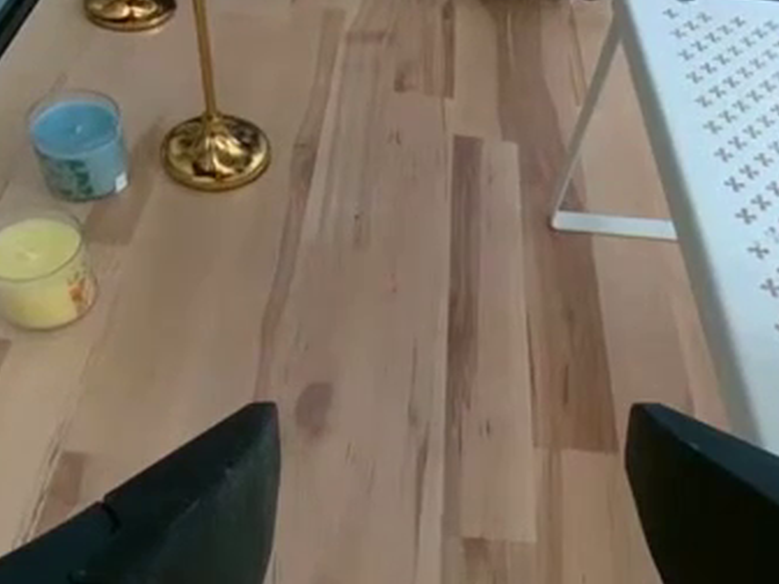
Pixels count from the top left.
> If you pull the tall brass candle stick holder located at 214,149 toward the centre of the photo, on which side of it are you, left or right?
Right
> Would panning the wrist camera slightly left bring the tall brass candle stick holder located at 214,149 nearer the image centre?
Yes
